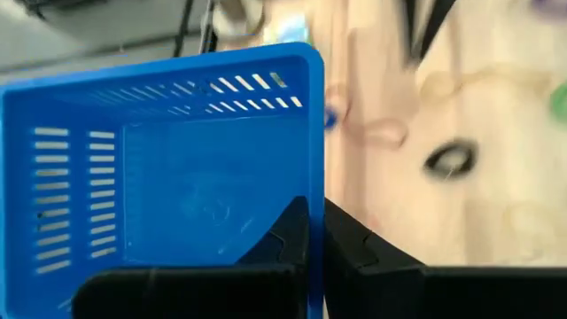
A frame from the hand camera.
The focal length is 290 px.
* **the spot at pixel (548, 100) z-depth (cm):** 32.1
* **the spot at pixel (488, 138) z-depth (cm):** 33.4
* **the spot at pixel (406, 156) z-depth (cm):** 36.2
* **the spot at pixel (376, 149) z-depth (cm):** 37.8
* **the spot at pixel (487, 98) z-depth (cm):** 34.5
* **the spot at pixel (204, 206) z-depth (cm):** 17.1
